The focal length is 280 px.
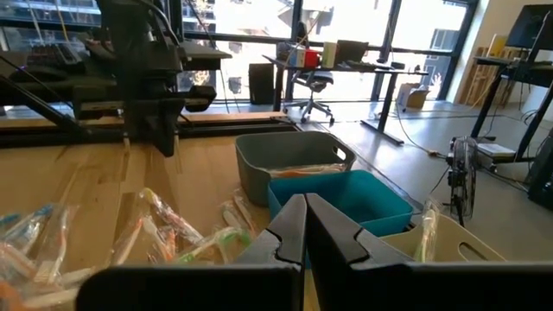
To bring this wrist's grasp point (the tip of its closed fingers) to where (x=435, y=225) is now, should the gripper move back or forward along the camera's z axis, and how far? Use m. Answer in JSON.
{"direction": "forward", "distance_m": 0.233}

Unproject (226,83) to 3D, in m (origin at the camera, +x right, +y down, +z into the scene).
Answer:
(-0.703, -0.913, 3.539)

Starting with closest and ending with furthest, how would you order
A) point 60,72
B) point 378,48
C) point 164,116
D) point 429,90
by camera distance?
1. point 164,116
2. point 60,72
3. point 378,48
4. point 429,90

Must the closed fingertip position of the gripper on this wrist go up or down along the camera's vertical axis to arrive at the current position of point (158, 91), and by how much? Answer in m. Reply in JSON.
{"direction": "up", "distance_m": 0.105}

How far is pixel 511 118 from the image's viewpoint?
3.875m

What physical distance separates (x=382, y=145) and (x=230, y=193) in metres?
2.760

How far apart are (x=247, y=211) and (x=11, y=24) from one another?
148.60 inches

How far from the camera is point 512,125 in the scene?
363.9 centimetres

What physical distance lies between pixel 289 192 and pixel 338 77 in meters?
3.776

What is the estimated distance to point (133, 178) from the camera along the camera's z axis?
51.2 cm

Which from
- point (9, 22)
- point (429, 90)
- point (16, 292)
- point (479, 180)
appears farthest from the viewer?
point (429, 90)

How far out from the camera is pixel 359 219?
18.12 inches

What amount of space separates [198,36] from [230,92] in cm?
74.3

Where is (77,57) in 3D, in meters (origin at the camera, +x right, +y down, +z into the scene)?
(-0.709, -0.339, 0.959)

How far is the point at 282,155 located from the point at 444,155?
9.090 ft

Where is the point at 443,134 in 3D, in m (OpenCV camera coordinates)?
(1.982, -0.261, 3.429)

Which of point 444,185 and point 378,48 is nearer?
point 444,185

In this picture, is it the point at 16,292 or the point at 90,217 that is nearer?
the point at 16,292

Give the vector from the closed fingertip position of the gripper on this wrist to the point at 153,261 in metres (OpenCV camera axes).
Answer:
(-0.162, 0.105, 0.217)

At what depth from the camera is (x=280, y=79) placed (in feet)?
8.618

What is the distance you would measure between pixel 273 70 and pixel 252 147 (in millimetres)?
3025

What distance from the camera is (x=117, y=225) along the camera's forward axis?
396mm

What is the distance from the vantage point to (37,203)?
422mm

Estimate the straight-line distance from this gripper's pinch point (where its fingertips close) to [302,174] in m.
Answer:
0.385

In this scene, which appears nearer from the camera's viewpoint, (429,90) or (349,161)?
(349,161)

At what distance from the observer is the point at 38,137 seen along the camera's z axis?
0.589m

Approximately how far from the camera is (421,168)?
8.359ft
